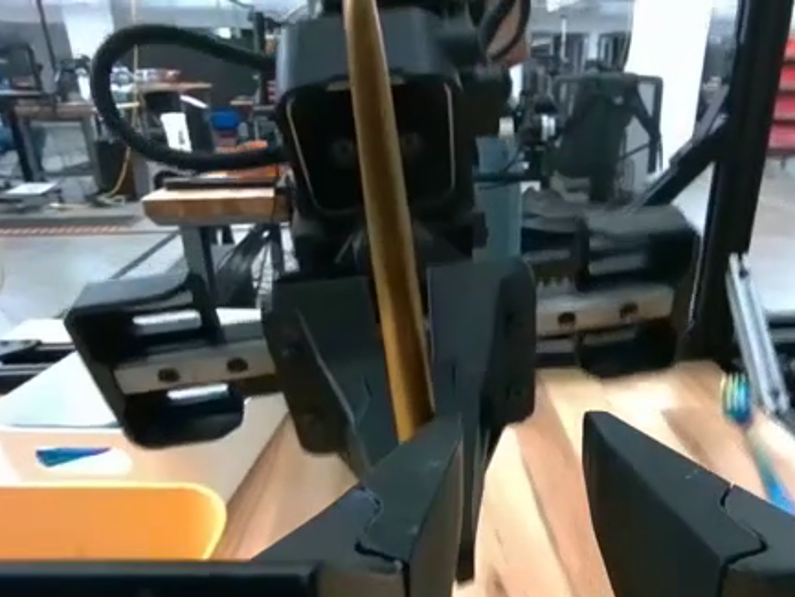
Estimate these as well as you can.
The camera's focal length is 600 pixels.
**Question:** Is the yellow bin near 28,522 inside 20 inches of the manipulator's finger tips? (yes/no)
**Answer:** yes

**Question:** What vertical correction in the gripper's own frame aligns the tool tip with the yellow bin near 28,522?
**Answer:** 5.4 inches down

